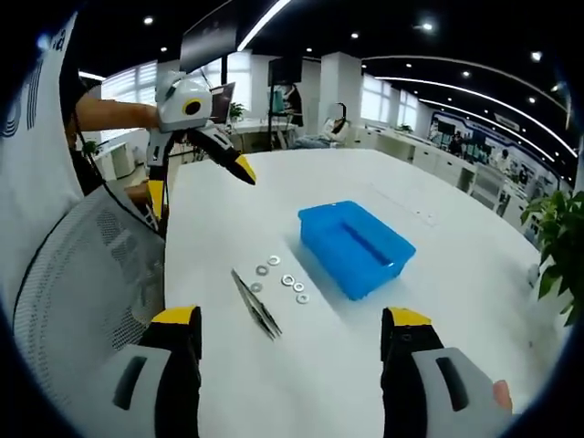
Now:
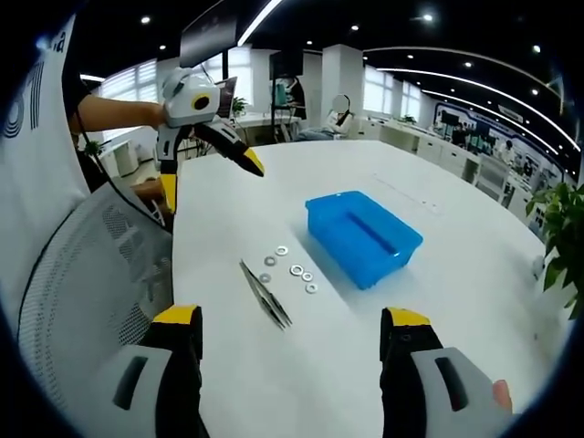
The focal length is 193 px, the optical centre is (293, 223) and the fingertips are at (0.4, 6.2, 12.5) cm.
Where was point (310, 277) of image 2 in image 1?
[302, 288]
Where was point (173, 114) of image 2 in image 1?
[165, 119]
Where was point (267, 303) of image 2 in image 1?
[257, 313]
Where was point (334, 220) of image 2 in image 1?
[327, 230]
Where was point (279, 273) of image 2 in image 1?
[271, 283]
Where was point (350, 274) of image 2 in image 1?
[342, 285]
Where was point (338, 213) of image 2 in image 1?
[332, 223]
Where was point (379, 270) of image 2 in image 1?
[371, 281]
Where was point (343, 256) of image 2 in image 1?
[335, 267]
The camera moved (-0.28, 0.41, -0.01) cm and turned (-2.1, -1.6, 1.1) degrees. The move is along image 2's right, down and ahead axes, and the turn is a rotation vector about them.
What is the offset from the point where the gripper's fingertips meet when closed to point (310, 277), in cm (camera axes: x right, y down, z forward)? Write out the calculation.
Match in image 1: (302, 288)
Lens distortion: small
With the camera's turn undone = (302, 288) rotated by (2.1, 1.6, -1.1) degrees = (308, 280)
Parallax in y = 280 - 277 = 3 px, too small to triangulate
Depth by eye ≈ 25.6 cm
Right of the camera ≈ 2.4 cm
Down from the camera ≈ 7.4 cm
From the fingertips = (right, down, depth) - fingertips = (2.4, 7.4, 25.6) - (0.4, 6.2, 12.5) = (2.0, 1.2, 13.1) cm
Is that point where the fingertips would close? no
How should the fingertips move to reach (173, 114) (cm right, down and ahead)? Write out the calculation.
Match in image 1: (165, 119)
Lens distortion: too large to triangulate
Depth by eye ≈ 18.8 cm
Right of the camera ≈ -15.7 cm
Down from the camera ≈ -14.3 cm
From the fingertips = (right, down, depth) - fingertips = (-15.7, -14.3, 18.8) - (0.4, 6.2, 12.5) = (-16.1, -20.5, 6.3) cm
Is that point where the fingertips would close? no
